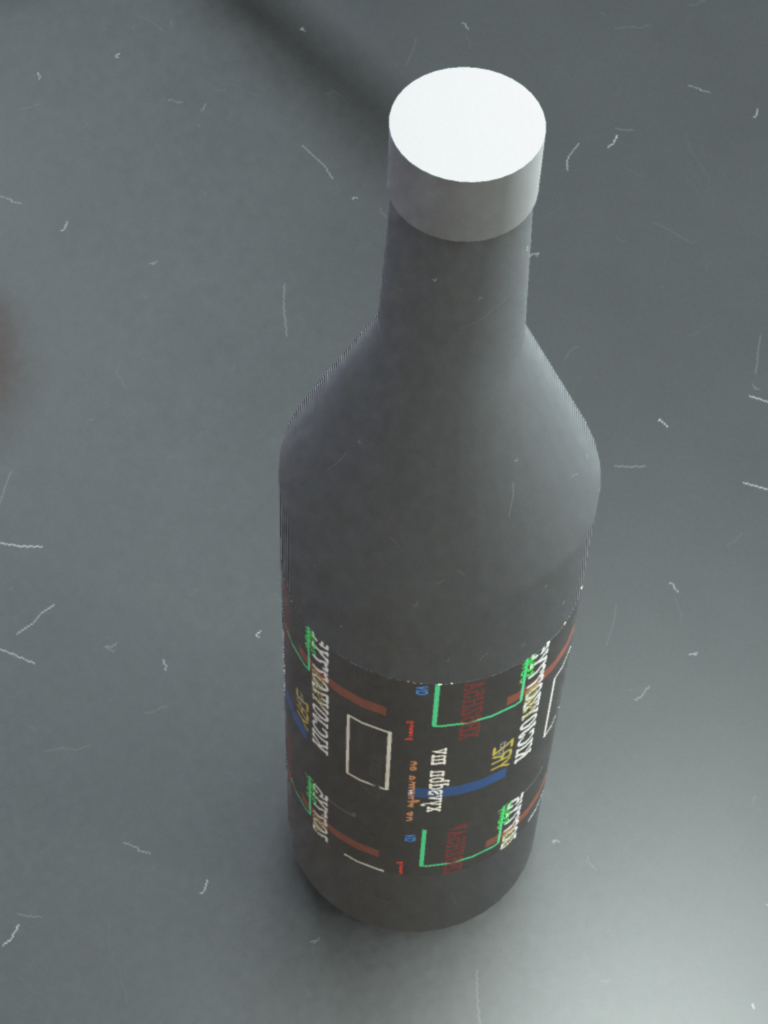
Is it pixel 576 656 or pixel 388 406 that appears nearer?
pixel 388 406

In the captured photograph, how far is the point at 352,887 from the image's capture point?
2.058 feet

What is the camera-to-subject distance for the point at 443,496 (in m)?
0.47

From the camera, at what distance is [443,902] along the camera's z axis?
0.63m

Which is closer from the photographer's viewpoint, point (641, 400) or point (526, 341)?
point (526, 341)

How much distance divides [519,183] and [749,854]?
311mm

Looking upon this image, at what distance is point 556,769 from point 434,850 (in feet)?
0.29

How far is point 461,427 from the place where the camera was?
0.46 metres

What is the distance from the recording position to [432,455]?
1.532 ft

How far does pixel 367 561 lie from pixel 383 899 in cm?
17.2

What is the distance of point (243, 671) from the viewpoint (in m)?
0.69

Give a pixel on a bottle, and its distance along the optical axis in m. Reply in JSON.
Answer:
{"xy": [434, 536], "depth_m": 0.478}

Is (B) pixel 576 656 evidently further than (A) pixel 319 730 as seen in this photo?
Yes

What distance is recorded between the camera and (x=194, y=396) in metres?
0.75

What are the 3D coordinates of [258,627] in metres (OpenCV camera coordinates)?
(-0.041, 0.037, 0.700)

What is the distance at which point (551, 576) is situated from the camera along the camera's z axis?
49.6 cm

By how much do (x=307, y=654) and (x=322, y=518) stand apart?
0.193ft

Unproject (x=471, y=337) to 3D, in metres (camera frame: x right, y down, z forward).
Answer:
(0.018, -0.036, 0.444)
